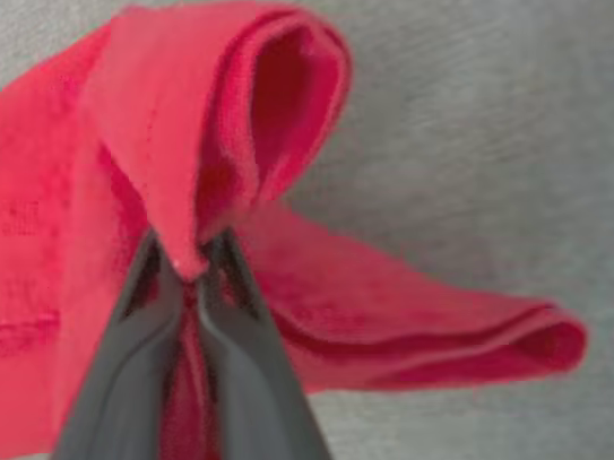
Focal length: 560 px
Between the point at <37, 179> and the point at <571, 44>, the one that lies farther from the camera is the point at <37, 179>.
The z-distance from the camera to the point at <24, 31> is 0.193 meters.
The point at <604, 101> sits 0.149 meters from the camera.
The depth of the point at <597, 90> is 0.149 meters.
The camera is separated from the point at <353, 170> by 0.166 meters.
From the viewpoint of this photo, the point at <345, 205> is 0.168 meters away.
